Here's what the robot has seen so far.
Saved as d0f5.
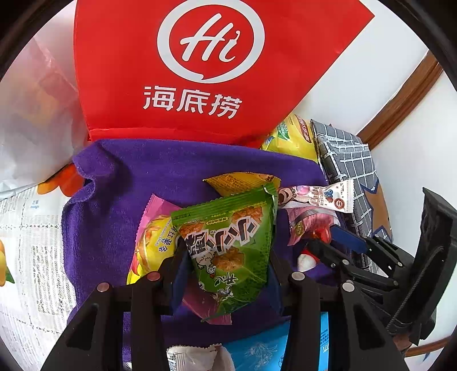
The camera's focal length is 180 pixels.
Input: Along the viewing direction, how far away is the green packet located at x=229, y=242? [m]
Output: 0.097
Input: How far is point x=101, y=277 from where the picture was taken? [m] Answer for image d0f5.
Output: 0.113
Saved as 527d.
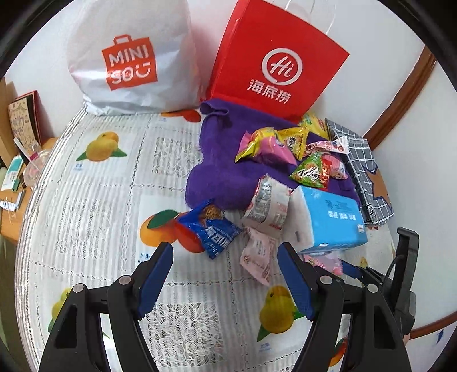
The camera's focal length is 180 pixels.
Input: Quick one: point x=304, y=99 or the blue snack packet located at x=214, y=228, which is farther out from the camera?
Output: point x=304, y=99
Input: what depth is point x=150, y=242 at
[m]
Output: 0.180
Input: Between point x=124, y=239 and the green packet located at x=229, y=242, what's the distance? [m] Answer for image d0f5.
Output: 0.115
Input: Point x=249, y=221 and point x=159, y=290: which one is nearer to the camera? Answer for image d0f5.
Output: point x=159, y=290
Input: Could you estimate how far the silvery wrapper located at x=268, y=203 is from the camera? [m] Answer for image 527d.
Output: 0.217
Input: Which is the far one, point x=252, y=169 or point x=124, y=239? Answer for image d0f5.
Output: point x=252, y=169
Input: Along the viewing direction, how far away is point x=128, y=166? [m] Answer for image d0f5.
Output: 0.177
